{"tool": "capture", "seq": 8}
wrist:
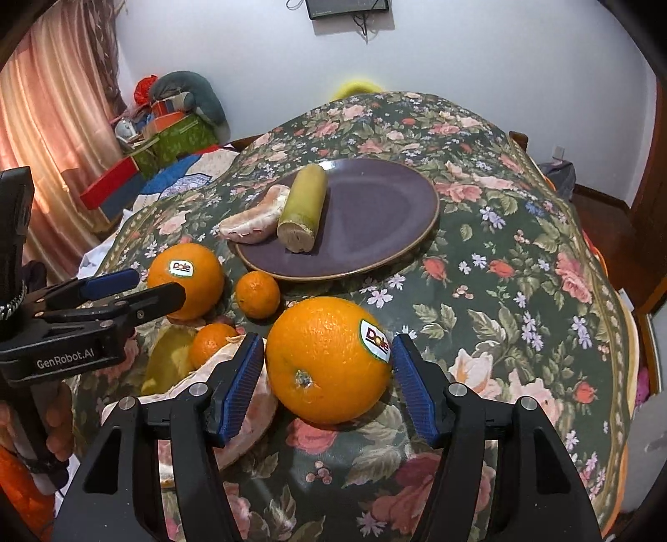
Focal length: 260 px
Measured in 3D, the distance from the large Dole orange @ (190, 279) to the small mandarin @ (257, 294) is 5.3 centimetres.
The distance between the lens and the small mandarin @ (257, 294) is 16.8 centimetres.
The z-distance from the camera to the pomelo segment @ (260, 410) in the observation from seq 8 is 11.2 centimetres.
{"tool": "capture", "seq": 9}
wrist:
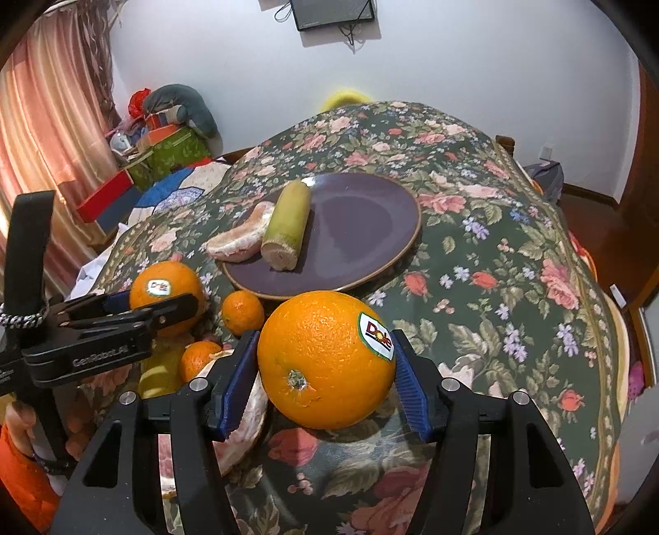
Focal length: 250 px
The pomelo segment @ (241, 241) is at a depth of 22.4 centimetres.
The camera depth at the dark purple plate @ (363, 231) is 23.0 centimetres.
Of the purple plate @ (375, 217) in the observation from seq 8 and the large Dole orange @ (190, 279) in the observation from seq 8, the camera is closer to the large Dole orange.
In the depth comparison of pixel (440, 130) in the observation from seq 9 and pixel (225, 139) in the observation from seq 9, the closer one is pixel (440, 130) in the observation from seq 9.
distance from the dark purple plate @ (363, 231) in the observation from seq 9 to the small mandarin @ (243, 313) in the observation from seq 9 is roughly 12.9 centimetres
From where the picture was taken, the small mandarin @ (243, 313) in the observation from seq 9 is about 16.9 centimetres away.
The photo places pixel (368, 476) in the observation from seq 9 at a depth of 9.7 centimetres.
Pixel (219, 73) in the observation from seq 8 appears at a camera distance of 113.3 centimetres.
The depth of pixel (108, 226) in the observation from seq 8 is 76.8 centimetres.
